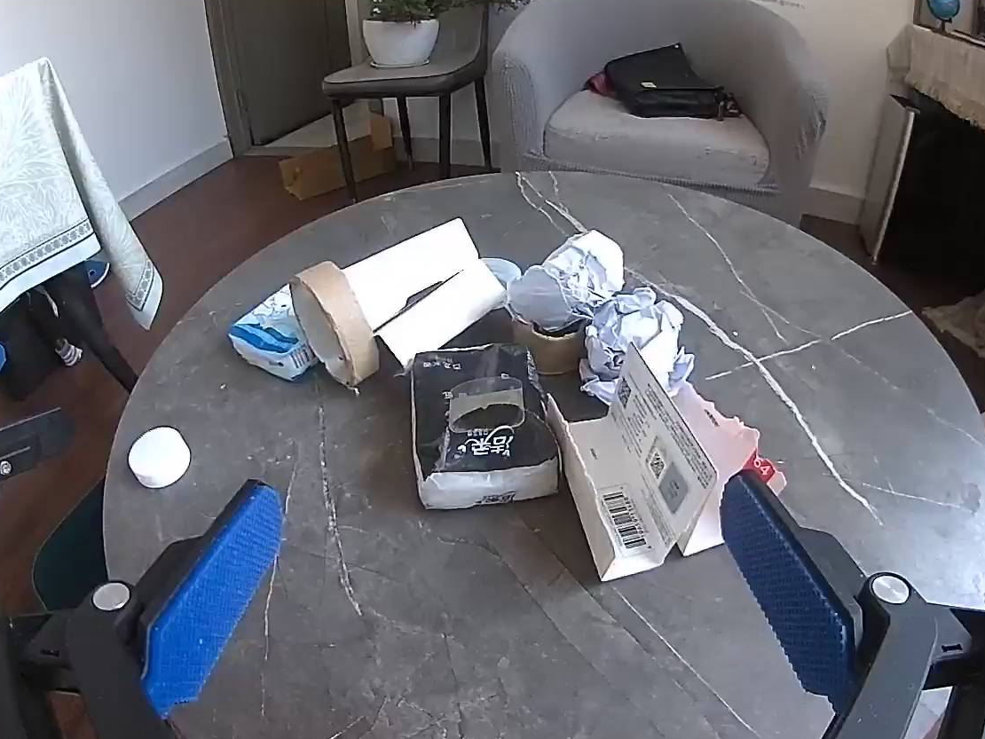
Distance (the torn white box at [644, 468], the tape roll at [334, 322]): 14 centimetres
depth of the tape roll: 23 centimetres
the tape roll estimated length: 6 centimetres
